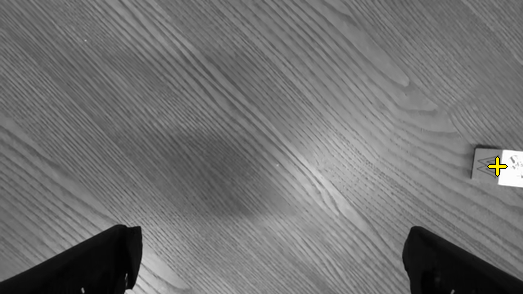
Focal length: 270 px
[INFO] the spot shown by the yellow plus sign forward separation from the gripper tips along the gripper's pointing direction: 13 cm
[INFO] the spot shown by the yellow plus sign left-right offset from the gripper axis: right by 21 cm
